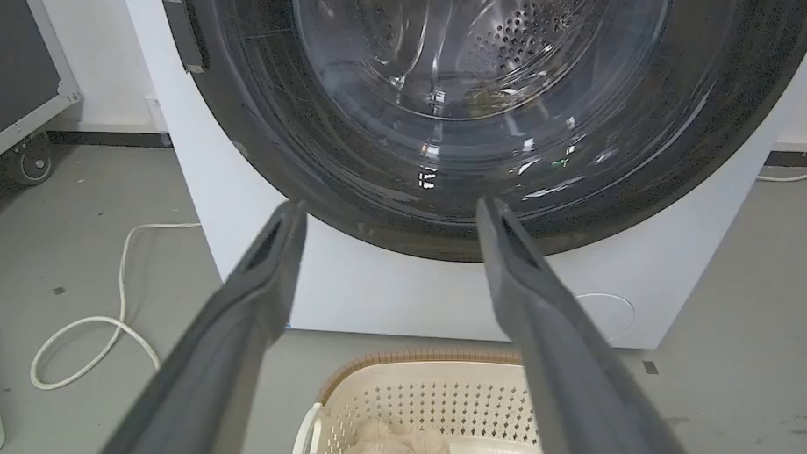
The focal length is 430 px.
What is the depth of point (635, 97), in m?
0.367
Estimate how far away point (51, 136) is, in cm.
109.8
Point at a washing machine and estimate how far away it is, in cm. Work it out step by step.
Position in the image: (432, 45)
Endpoints: (163, 114), (786, 114)
Span in pixels = 786 - 163 = 623 px
Actual span ≈ 58.9 cm
Distance = focal length · actual span / span in pixels = 430 · 58.9 / 623 = 40.7 cm
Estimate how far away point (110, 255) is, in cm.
79.6
